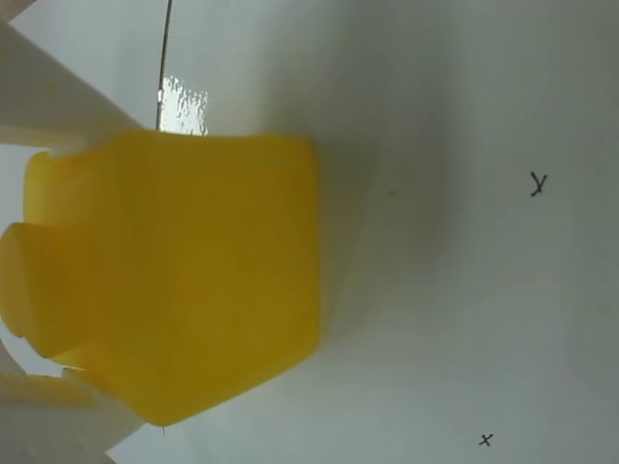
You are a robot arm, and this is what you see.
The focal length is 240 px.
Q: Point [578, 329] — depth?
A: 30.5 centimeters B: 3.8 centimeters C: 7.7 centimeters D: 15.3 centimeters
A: C
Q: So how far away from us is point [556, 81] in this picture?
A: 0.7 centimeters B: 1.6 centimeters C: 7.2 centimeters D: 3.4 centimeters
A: C
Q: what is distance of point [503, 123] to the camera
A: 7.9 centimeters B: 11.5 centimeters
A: A
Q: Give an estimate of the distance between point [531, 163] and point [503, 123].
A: 1.6 centimeters.
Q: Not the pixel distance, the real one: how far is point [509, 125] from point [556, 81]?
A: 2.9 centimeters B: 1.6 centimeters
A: B
